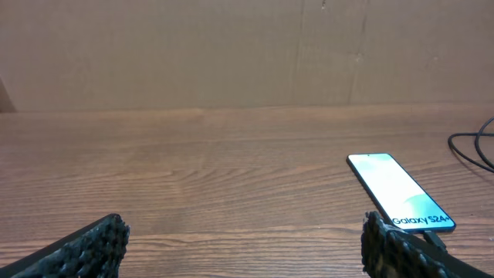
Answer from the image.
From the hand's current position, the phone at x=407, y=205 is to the right.
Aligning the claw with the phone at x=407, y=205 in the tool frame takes 20.8 cm right and 14.7 cm down.
